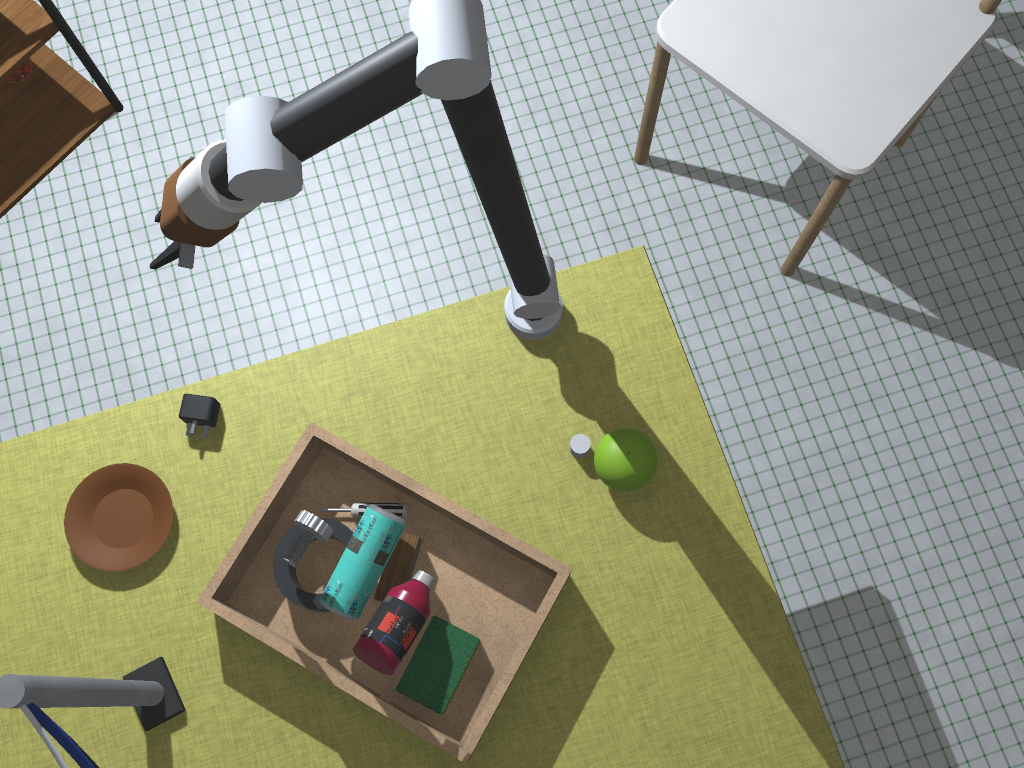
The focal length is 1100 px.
The point at column 342, row 547 lies at roughly 4.7 feet from the camera.
The z-distance from the camera to the plate at column 118, row 517 is 4.7 feet.
The distance from the camera to the can at column 362, row 562 comes out to 4.3 feet.
